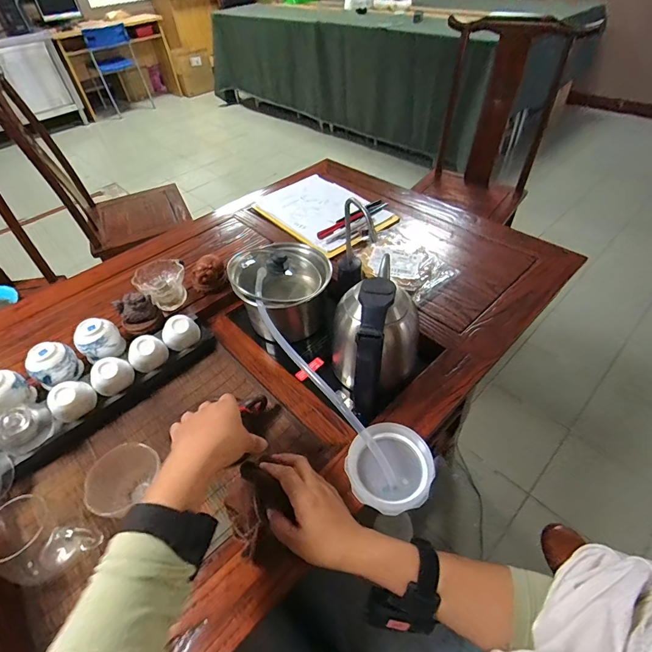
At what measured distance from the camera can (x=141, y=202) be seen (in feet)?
5.642

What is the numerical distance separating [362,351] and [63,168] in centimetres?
161.7

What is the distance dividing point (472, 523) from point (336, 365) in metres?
0.837

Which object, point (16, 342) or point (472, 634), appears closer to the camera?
point (472, 634)

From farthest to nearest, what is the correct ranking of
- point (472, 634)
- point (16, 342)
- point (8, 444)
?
point (16, 342)
point (8, 444)
point (472, 634)

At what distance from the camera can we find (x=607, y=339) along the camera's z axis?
141.4 centimetres

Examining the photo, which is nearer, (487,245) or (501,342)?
(501,342)

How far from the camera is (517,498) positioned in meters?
1.193

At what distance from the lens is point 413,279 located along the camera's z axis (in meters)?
0.720

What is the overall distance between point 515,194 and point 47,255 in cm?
219.3

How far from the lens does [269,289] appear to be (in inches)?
26.22

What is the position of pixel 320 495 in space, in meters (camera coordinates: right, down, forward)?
(-0.006, 0.190, 0.416)

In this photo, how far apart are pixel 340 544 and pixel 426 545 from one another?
97 millimetres

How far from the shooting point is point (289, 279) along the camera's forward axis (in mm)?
746

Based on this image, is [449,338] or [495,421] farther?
[495,421]

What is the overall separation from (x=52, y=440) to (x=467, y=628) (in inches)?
23.68

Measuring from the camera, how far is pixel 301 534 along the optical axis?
15.46 inches

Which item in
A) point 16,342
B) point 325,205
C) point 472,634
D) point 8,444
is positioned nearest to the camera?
point 472,634

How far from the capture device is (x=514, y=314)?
2.248 ft

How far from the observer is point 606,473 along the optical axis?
1.241 m

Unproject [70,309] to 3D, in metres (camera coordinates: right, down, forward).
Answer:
(-0.503, -0.032, 0.727)

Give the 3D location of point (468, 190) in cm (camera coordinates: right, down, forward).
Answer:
(64.8, -61.8, 168.3)

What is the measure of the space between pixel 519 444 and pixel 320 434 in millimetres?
1113
